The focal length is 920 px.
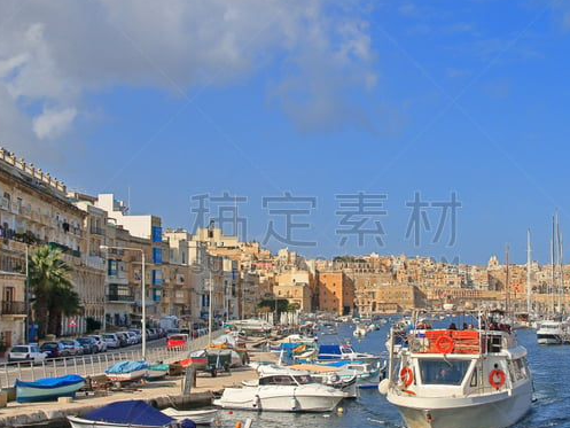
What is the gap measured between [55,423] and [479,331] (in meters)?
16.4

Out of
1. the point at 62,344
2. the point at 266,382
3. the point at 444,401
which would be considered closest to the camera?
the point at 444,401

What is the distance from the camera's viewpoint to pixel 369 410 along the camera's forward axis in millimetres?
43374

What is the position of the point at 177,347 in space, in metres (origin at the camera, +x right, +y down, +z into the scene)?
(-8.05, 9.96, 68.82)

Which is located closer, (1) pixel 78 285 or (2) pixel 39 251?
(2) pixel 39 251

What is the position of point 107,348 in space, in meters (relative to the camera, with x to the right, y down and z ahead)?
(-13.11, 9.92, 68.16)

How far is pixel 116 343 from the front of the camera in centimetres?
7110

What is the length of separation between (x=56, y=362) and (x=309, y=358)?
20.4 meters

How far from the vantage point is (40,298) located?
6300cm

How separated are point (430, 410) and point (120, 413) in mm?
11073

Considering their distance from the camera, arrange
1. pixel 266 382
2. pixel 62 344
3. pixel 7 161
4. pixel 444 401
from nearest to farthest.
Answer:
pixel 444 401 < pixel 266 382 < pixel 62 344 < pixel 7 161

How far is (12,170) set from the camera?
7062 cm

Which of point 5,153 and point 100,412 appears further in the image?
point 5,153

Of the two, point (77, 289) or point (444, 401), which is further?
point (77, 289)

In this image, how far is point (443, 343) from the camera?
111 ft

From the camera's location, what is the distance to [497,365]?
34709 mm

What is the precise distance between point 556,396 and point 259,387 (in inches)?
682

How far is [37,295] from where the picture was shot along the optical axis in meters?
62.9

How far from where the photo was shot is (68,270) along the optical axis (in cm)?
6590

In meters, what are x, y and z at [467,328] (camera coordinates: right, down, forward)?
(7.66, 4.82, 38.13)

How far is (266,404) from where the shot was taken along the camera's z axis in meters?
42.3

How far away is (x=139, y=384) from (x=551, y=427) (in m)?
19.7

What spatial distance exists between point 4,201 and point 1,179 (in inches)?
59.8
